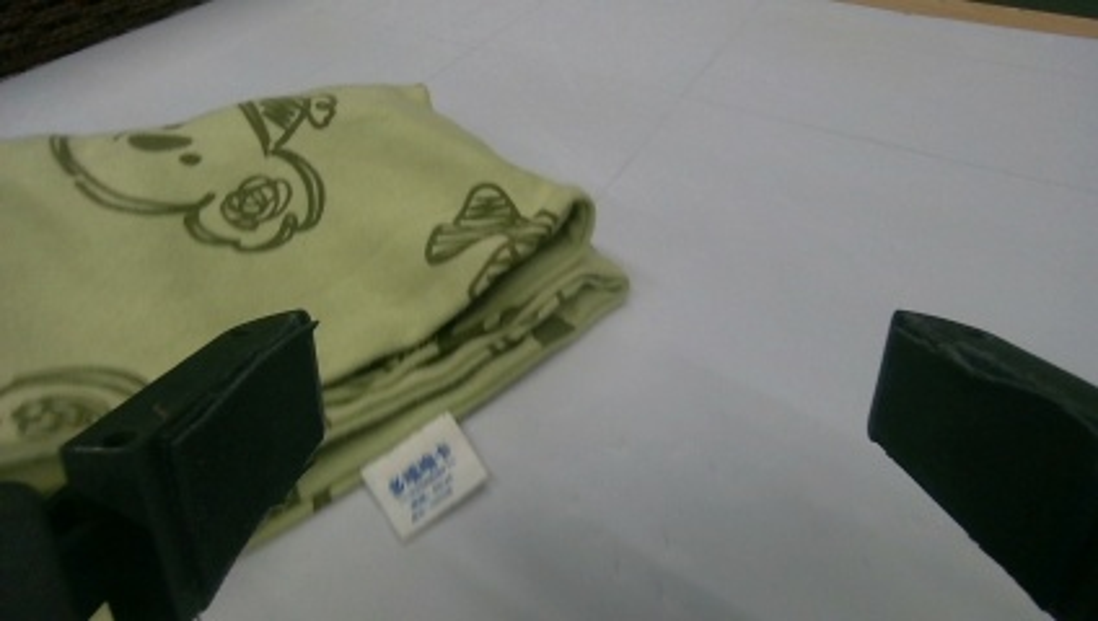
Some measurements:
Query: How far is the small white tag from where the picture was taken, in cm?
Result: 14.1 cm
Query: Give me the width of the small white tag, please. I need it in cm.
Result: 2.5 cm
